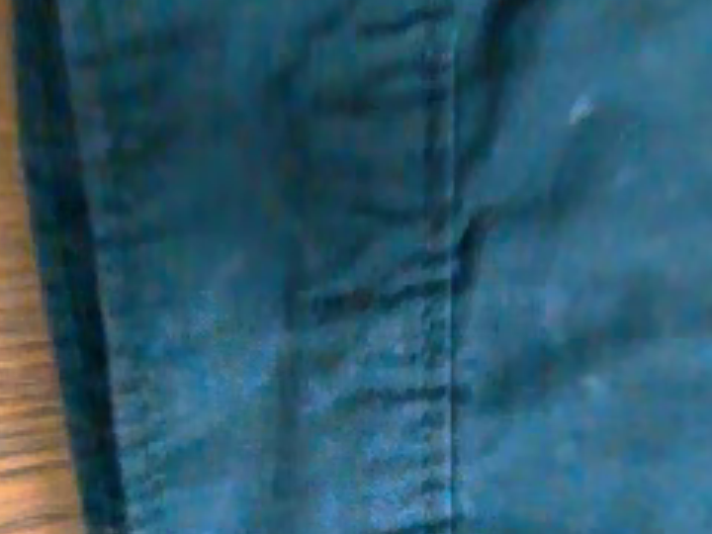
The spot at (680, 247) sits 15.7 centimetres from the camera.
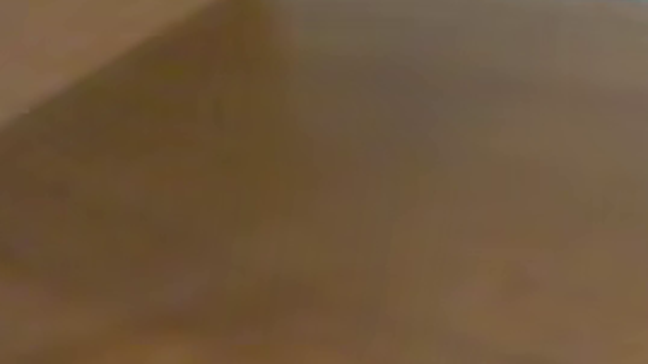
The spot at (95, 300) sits 41.4 centimetres from the camera.
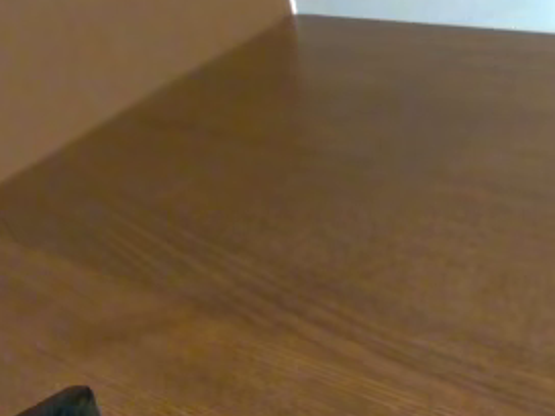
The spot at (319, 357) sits 33.1 centimetres from the camera.
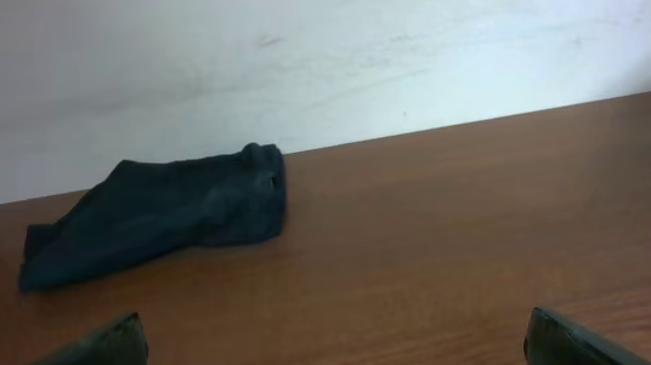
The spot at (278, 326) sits 32.8 centimetres from the camera.
